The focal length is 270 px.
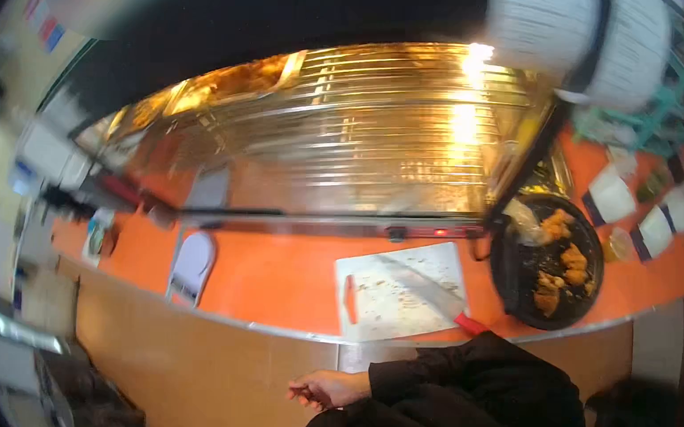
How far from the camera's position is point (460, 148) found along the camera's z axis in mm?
595

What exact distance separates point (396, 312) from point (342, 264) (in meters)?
0.177

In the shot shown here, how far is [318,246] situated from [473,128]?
511 millimetres

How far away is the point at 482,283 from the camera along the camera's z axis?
55.0 cm

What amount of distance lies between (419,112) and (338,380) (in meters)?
0.624

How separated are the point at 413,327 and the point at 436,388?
0.764 feet

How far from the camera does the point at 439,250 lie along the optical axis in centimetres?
62.5

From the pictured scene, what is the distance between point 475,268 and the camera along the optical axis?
1.874ft

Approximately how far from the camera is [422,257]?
0.631m

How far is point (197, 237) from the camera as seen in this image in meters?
0.766

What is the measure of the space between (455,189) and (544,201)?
30.0 centimetres

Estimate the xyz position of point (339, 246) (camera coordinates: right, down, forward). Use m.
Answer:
(-0.006, 0.087, 0.732)

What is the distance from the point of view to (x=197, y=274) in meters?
0.726

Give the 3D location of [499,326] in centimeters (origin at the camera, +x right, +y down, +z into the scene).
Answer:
(33.6, 24.9, 48.3)

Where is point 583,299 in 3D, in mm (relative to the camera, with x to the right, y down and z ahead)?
(576, 214, 439)

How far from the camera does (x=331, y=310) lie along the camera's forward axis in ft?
2.404

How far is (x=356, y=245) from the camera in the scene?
72.6 centimetres

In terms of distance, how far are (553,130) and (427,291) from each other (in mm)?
711
